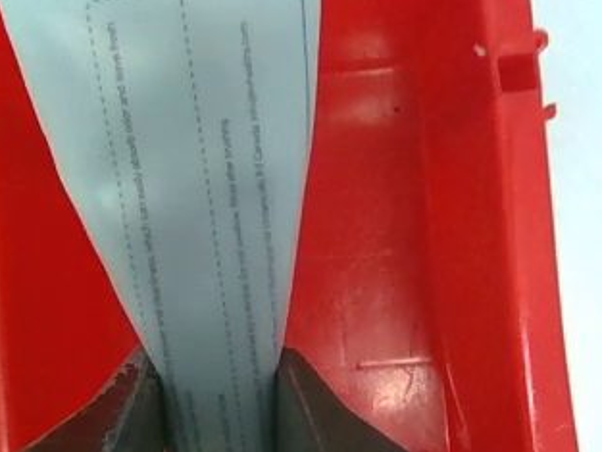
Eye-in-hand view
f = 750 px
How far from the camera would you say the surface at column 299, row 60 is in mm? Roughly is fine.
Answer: 111
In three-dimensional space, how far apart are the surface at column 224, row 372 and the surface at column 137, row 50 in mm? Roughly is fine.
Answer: 54
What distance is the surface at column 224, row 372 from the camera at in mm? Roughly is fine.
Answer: 125
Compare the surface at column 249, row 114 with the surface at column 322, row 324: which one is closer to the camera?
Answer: surface at column 249, row 114
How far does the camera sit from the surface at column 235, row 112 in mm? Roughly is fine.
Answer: 109
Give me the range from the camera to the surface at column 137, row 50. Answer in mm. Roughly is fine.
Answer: 102
